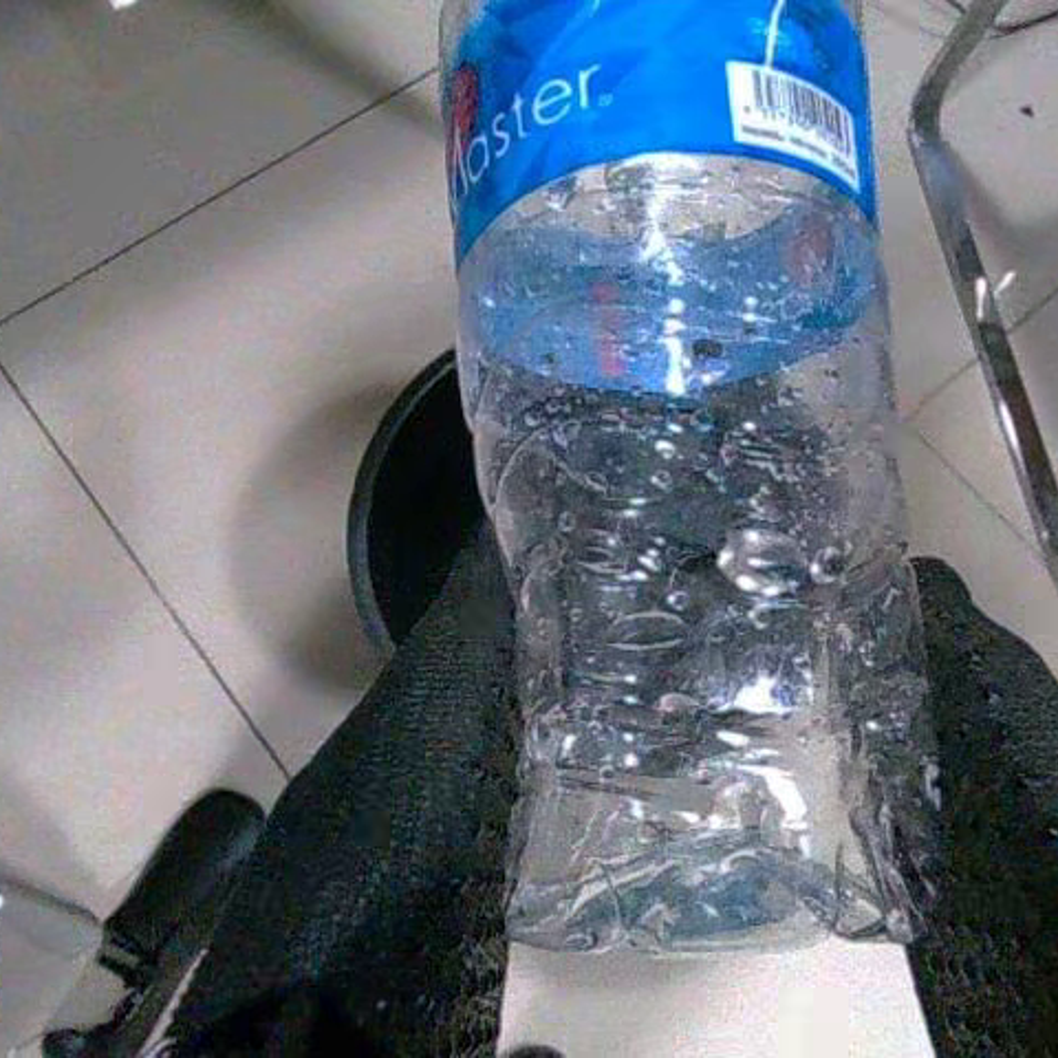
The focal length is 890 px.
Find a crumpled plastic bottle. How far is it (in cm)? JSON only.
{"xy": [684, 532], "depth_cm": 7.7}
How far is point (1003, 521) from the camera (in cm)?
68.0
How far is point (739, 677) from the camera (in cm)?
7.5
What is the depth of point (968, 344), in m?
0.728
